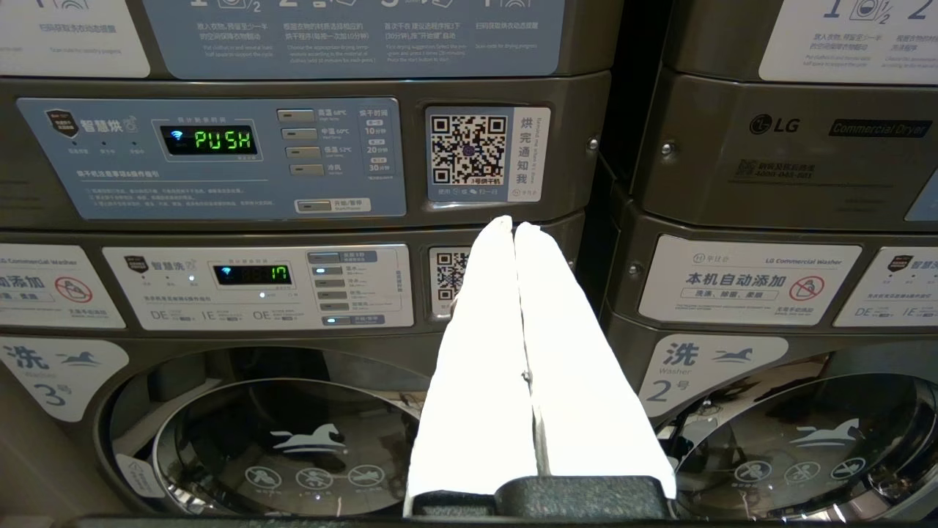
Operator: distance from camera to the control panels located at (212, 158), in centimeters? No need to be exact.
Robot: About 38cm.
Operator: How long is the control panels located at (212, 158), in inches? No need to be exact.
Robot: Approximately 11in.
